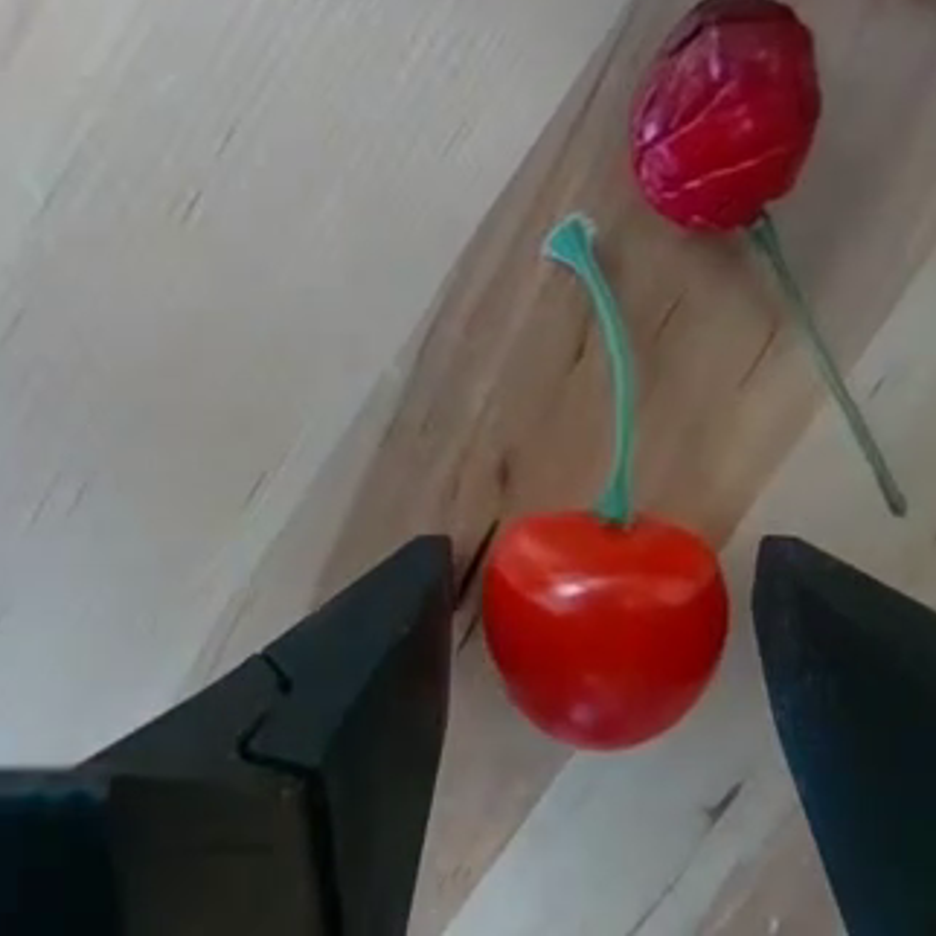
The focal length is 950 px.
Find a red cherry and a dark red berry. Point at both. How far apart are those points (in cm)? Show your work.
Red cherry: pixel (606, 626), depth ≈ 9.8 cm
Dark red berry: pixel (728, 106), depth ≈ 8.6 cm
Difference across the image ≈ 5.1 cm
Depth difference = 9.8 - 8.6 = 1.2 cm
Straight-line distance = √(difference across the image² + depth difference²) = √(5.1² + 1.2²) = 5.2 cm
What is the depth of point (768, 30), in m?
0.09
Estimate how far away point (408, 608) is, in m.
0.08
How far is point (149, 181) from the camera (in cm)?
10.4
